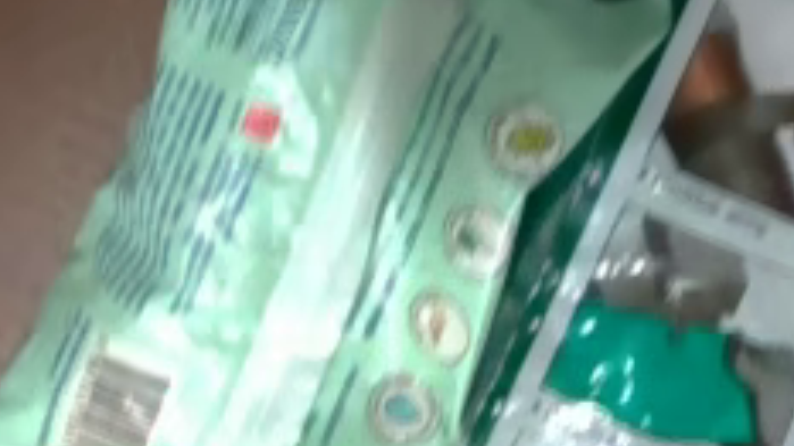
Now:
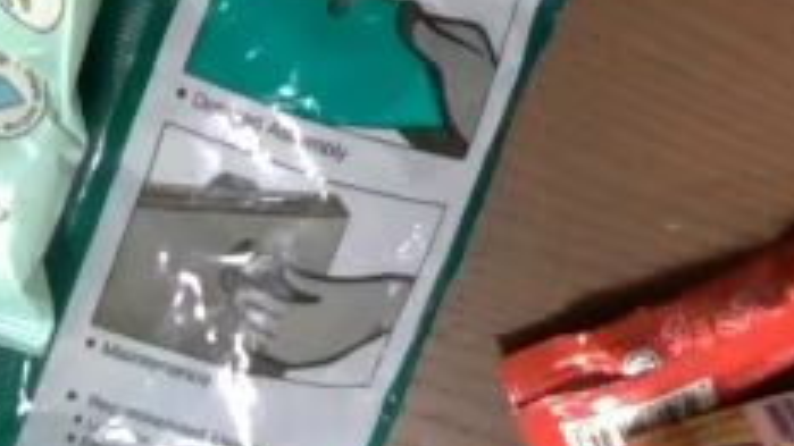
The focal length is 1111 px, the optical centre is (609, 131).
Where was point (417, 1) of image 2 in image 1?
[741, 333]
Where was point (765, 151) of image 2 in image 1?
out of view
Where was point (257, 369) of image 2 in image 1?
out of view
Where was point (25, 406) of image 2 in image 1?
out of view
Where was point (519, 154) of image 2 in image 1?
out of view
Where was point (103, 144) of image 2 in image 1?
out of view
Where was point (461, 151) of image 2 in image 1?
out of view
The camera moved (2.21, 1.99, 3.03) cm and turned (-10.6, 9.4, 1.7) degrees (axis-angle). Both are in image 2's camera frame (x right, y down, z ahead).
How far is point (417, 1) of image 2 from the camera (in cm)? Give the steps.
Same point in image 1: (741, 333)
Lens distortion: small
With the camera's turn undone = (741, 333) rotated by (10.6, -9.4, -1.7) degrees = (560, 123)
Disparity in x = 560 − 417 = 143 px
Pixels from centre = 560 − 609 = -49 px
Depth = (focal length × move right − pixels from centre × move ahead) / disparity = (1111 × 2.21 − (-49) × 3.03) / 143 = (2455.31 − (-148.47)) / 143 = 2603.78 / 143 = 18.2 cm
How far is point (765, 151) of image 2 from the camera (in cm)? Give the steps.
Same point in image 1: out of view, so can't triangulate
Estimated depth ≈ 23.0 cm
